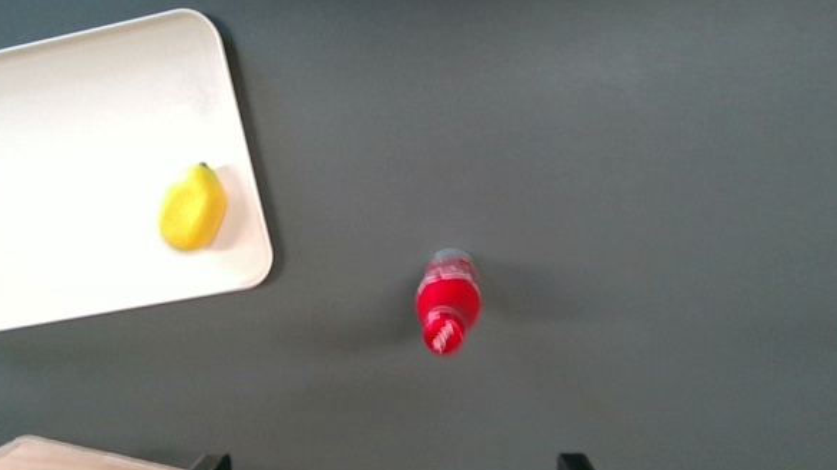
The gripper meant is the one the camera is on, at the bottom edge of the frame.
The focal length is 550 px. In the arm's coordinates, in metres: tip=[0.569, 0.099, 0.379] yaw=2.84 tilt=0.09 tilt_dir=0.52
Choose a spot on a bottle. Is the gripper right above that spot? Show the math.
Bottle: pixel (447, 291)
Spot straight below the gripper: (438, 255)
Offset right in the image ≈ 0.011 m
Offset up in the image ≈ -0.011 m
Image right, in the arm's axes = (cos(yaw), sin(yaw)) = (cos(2.84), sin(2.84)) = (-0.955, 0.297)
Image up, in the arm's axes = (-sin(yaw), cos(yaw)) = (-0.297, -0.955)
Move = offset right · image right + offset up · image up = 0.011 · (-0.955, 0.297) + (-0.011) · (-0.297, -0.955) = (-0.007, 0.014) m
Goal = tip + move = (0.569, 0.099) + (-0.007, 0.014) = (0.562, 0.113) m
Distance to move = √((-0.007)² + 0.014²) = 0.016 m
Lined up (within 0.02 m)? 0.016 < 0.02, so yes
